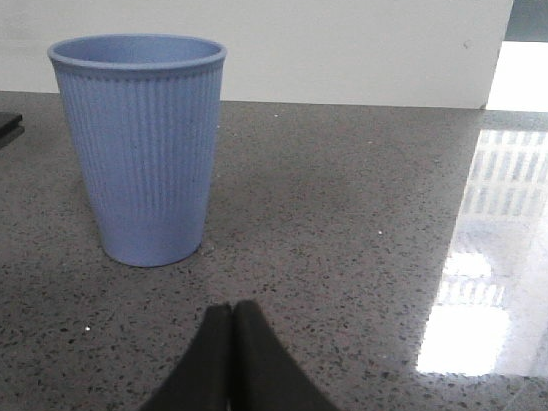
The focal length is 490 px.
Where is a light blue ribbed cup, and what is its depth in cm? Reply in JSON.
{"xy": [144, 148], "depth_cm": 22.1}
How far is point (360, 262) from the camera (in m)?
0.272
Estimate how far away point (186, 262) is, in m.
0.268
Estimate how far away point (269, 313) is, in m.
0.231
